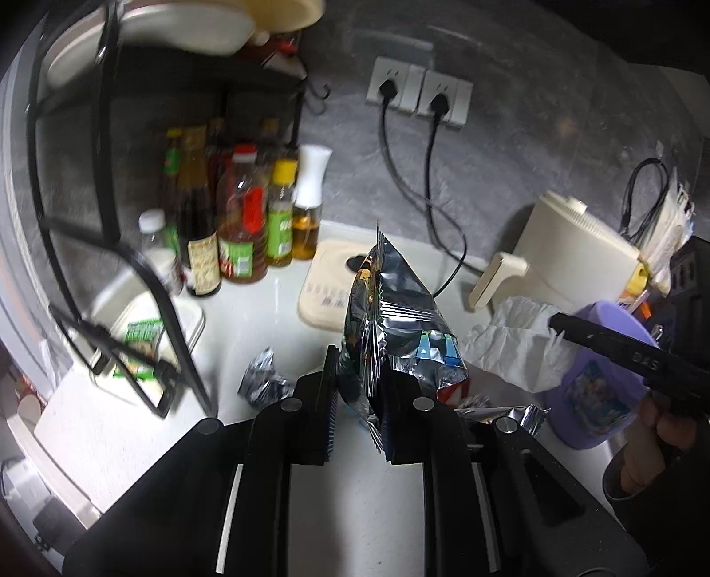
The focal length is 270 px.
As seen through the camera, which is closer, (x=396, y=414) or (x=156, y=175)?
(x=396, y=414)

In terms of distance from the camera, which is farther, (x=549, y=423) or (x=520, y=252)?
(x=520, y=252)

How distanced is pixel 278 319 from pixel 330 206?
10.17 inches

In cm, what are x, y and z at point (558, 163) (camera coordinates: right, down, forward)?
(41.2, -24.6, 39.6)

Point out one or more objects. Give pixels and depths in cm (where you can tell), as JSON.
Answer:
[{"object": "cream induction cooker", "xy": [330, 284], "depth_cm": 41.9}, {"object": "purple bin", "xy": [599, 391]}, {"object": "white counter", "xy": [248, 329], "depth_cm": 35.2}, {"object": "crumpled foil wrapper", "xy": [261, 377], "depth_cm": 25.7}, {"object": "black dish rack", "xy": [110, 249]}, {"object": "silver foil snack bag", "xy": [390, 320], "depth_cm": 10.5}]

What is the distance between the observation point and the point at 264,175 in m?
0.364

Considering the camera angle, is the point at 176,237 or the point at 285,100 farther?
the point at 285,100

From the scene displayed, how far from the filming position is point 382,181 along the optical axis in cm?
48.2

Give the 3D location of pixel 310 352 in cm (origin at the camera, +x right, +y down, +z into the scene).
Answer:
(-5.6, 8.7, 34.2)

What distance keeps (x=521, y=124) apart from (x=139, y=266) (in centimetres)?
58.0

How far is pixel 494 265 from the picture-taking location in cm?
41.0

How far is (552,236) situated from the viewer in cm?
33.2

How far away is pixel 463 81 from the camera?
1.127 feet

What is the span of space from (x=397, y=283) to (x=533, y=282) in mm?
370

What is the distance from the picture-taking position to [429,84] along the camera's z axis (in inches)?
14.04

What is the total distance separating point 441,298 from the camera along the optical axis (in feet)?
1.614

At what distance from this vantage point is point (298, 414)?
0.073m

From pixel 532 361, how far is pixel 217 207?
0.409 m
